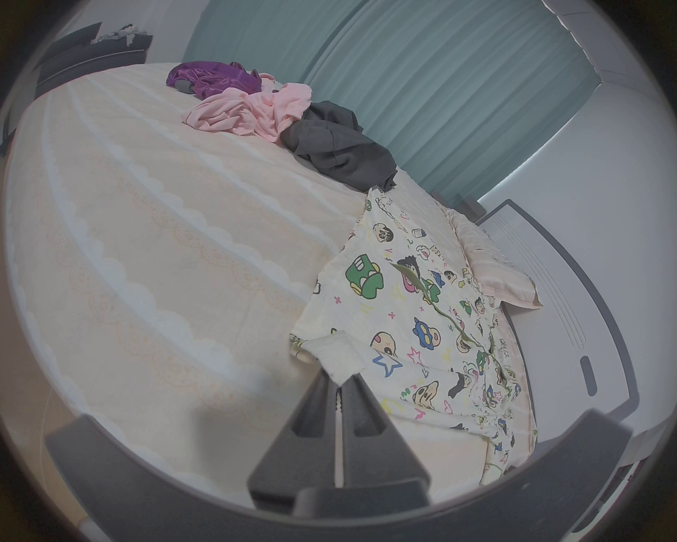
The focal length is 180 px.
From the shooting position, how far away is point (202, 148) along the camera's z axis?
0.552 ft

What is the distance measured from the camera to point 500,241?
3.014 ft

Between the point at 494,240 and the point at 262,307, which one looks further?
the point at 494,240

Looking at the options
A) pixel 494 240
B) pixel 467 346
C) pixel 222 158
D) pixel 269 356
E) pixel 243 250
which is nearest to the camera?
pixel 269 356

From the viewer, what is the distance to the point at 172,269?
98 millimetres

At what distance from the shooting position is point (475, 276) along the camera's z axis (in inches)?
23.28

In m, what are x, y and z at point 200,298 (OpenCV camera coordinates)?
(-0.089, 0.018, 0.101)

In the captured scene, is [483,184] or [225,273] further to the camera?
[483,184]

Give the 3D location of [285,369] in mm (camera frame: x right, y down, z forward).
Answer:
(-35, 65, 109)

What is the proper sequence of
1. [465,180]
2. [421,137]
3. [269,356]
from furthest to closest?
[465,180], [421,137], [269,356]

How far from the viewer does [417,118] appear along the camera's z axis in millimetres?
1056

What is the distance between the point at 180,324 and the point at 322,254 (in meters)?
0.139

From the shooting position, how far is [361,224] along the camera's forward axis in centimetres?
25.9

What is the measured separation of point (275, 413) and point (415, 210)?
64.1 centimetres

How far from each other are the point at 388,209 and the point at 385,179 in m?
0.069

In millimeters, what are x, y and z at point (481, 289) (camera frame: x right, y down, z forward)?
(515, 65, 551)

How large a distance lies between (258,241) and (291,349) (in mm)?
96

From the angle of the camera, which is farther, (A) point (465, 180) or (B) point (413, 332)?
(A) point (465, 180)

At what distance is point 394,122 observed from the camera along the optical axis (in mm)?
1120

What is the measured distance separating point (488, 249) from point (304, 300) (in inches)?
38.09

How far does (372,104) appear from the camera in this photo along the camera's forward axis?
106.4 cm

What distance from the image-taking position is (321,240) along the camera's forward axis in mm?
203

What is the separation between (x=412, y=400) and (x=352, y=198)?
0.298 m
